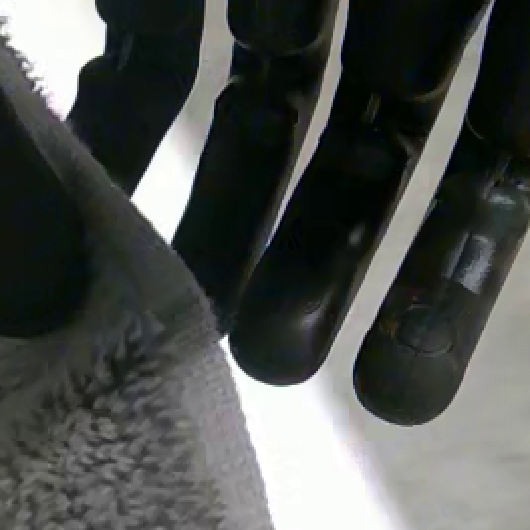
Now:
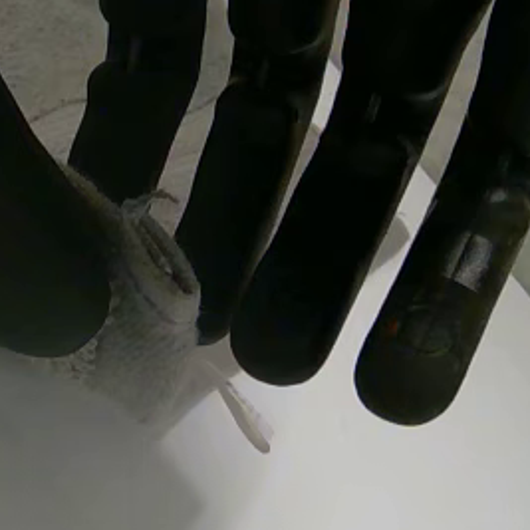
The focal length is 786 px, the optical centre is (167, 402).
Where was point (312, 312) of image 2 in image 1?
moved
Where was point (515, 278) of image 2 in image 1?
[414, 510]
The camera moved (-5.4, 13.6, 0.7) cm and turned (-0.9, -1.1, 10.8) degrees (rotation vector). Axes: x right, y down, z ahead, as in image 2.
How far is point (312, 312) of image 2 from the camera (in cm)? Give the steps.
Same point in image 1: it moved, so can't triangulate
Depth by eye: about 13.0 cm
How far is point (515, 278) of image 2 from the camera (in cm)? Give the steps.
Same point in image 1: (414, 510)
Lens distortion: small
Without the rotation = (414, 510) rotated by (0.9, 1.1, -10.8) degrees = (445, 448)
Disparity in y = 448 - 278 = 170 px
Pixels from centre = 448 - 402 = 46 px
Depth = (focal length * move down - pixels from centre * move ahead) / disparity = (786 * 13.6 - 46 * 0.7) / 170 = (10689.6 - 32.2) / 170 = 10657.4 / 170 = 62.7 cm
